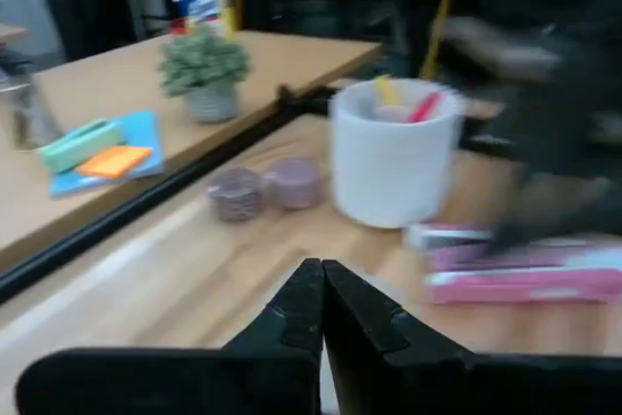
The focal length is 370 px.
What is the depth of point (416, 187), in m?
0.358
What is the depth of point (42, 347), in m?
0.312
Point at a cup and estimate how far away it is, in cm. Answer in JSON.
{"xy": [391, 163], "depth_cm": 34.5}
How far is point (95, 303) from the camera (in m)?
0.347
